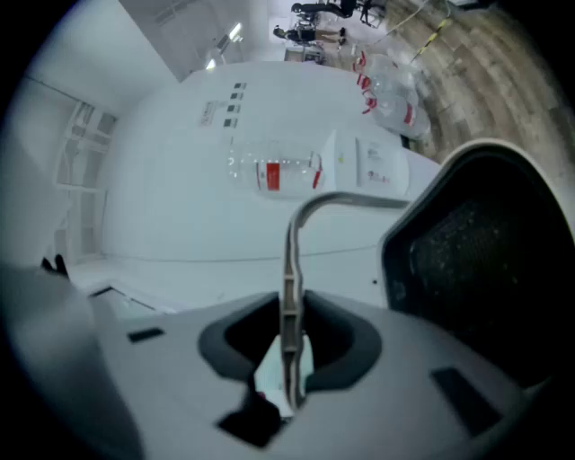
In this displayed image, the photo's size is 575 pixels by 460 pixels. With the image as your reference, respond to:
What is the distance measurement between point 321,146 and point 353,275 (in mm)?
855

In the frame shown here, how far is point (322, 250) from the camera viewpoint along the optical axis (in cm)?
80.1

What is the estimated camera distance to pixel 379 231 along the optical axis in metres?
0.81

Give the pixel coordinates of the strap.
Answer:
[290,270]

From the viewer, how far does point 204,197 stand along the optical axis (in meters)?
0.76

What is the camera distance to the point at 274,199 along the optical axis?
784 millimetres

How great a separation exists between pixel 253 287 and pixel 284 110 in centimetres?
119.0

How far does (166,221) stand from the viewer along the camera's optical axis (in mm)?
754

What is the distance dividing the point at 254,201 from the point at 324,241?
48.2 centimetres

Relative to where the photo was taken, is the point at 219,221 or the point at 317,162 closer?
the point at 317,162

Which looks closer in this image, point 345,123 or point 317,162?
point 317,162

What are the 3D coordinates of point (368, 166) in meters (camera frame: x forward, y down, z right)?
(0.531, -0.276, 0.359)

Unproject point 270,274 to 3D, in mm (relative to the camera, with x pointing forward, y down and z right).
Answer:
(800, 287, -114)

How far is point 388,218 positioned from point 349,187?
53.4 cm

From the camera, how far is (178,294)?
0.78 metres

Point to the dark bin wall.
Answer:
[486,270]

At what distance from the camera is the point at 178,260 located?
2.525ft

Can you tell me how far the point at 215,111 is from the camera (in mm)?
733
